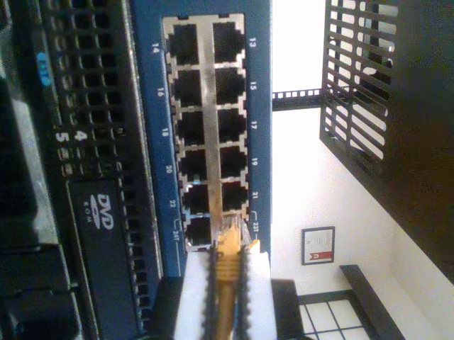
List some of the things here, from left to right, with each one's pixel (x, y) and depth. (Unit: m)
blue network switch: [204, 66]; 0.141 m
framed certificate: [318, 244]; 3.590 m
window: [338, 315]; 3.542 m

